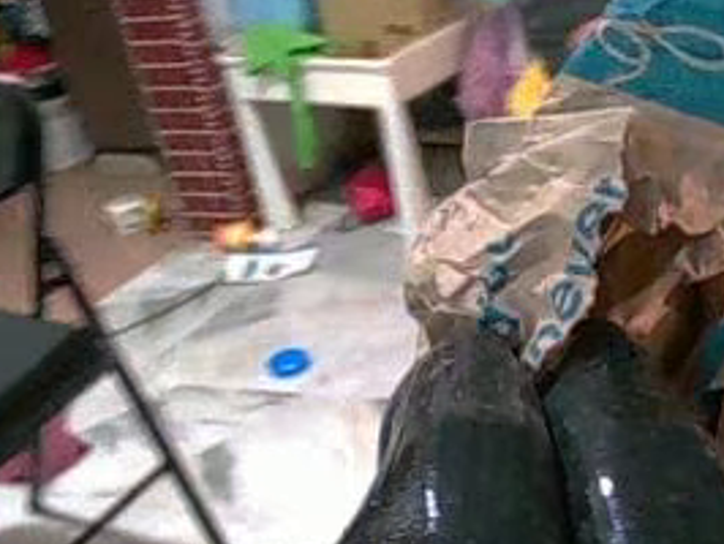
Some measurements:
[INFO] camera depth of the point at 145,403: 132 cm.
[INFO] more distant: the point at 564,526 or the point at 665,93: The point at 665,93.
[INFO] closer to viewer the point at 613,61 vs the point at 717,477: The point at 717,477.
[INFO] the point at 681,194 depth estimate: 11 cm.
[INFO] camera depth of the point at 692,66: 12 cm.
